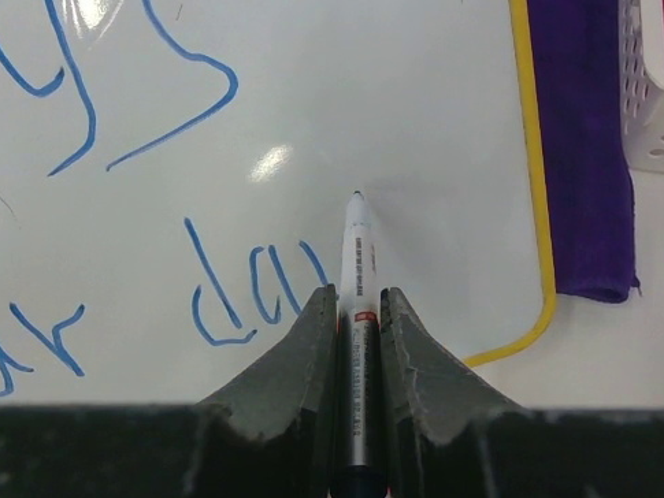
Measured from the camera, the spot at 594,21 sits behind the spot at 247,223 by 5.1 inches.
From the lens, the white marker at 356,312 is about 5.1 inches away.
Comparing how far the spot at 6,7 and the spot at 370,405 are from the camera, the nearer is the spot at 370,405.
From where the picture was taken, the spot at 86,64 is about 7.8 inches away.
The direct distance between the spot at 6,7 and the white marker at 356,312 works out to 5.9 inches.
In this image, the depth of the spot at 214,6 is roughly 7.6 inches.
In camera coordinates, the spot at 247,153 has a depth of 8.6 inches.
